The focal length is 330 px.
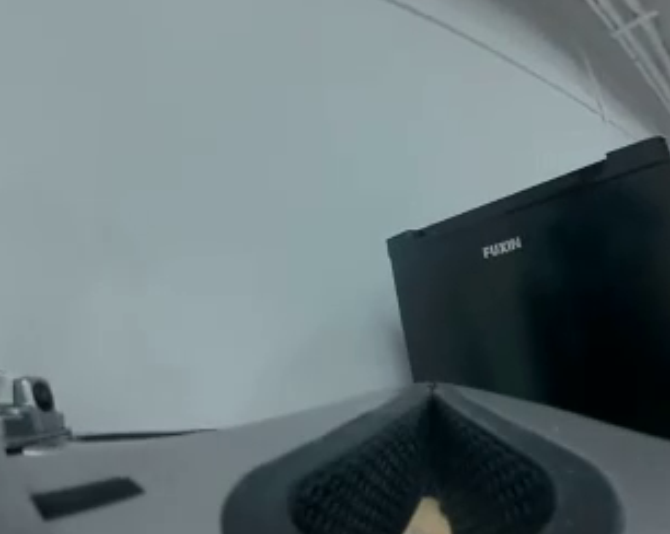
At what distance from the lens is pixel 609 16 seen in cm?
139.0

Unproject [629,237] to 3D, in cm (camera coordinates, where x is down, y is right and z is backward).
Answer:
(-2.2, 28.2, -23.8)

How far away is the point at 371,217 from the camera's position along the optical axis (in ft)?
2.50

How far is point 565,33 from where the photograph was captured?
1822 mm

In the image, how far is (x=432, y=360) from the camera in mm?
464

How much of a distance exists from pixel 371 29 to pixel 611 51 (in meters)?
3.45

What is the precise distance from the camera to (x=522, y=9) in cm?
155.5

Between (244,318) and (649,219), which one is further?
(244,318)

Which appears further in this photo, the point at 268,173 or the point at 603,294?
the point at 268,173

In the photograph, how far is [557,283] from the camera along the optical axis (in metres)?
0.30

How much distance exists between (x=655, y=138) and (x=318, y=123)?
683 millimetres

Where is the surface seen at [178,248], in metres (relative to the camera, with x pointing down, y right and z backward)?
(-0.028, -0.276, -0.588)

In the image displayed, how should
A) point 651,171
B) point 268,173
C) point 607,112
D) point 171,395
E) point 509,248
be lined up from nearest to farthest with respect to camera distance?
point 651,171 → point 509,248 → point 171,395 → point 268,173 → point 607,112

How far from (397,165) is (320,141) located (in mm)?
215

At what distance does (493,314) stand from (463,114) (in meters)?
0.89

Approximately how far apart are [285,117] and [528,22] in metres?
2.00

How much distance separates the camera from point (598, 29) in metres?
2.05

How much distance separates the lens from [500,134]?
107.4 centimetres

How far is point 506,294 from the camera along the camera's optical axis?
357 mm

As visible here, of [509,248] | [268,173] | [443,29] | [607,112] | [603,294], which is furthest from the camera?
[607,112]

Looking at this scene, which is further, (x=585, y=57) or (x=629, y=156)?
(x=585, y=57)

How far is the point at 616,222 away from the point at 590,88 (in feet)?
8.38

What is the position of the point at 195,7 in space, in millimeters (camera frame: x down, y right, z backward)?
(-593, -371, -663)
